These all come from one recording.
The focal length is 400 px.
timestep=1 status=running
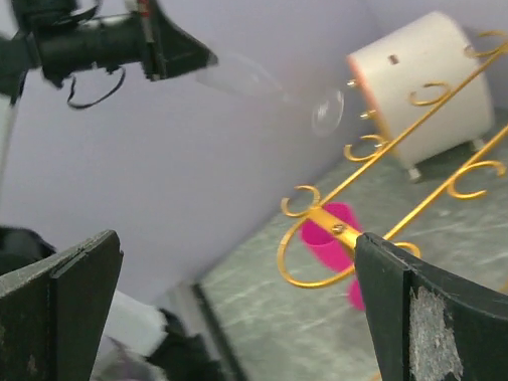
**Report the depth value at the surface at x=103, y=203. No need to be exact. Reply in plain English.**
About 82 centimetres from the camera.

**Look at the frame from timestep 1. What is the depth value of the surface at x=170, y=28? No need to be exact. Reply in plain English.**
Roughly 45 centimetres from the viewpoint.

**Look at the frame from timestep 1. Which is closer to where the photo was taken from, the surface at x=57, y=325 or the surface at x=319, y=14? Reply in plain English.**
The surface at x=57, y=325 is closest.

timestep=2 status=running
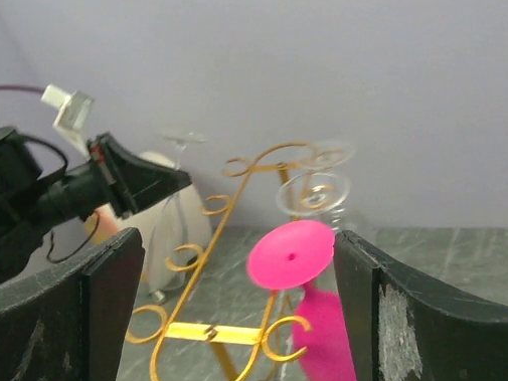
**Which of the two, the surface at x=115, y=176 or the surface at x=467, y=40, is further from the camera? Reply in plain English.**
The farther one is the surface at x=467, y=40.

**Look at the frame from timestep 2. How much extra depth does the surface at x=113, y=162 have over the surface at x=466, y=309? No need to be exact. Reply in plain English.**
Depth difference is 38 centimetres.

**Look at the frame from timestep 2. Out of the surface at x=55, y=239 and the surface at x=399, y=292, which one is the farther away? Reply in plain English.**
the surface at x=55, y=239

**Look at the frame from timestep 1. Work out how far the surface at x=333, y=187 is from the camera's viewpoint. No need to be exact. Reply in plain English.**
90 centimetres or so.

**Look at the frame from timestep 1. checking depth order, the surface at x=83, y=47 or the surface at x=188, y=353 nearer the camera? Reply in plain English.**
The surface at x=83, y=47.

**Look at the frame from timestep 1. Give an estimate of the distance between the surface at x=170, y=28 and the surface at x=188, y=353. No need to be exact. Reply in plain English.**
Roughly 47 centimetres.

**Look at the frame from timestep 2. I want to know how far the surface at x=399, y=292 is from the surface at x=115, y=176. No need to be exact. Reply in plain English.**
About 42 centimetres.

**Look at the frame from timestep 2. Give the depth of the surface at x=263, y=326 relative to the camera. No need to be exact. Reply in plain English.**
28 centimetres.

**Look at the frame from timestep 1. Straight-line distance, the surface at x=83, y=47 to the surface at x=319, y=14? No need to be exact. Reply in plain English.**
Approximately 58 centimetres.

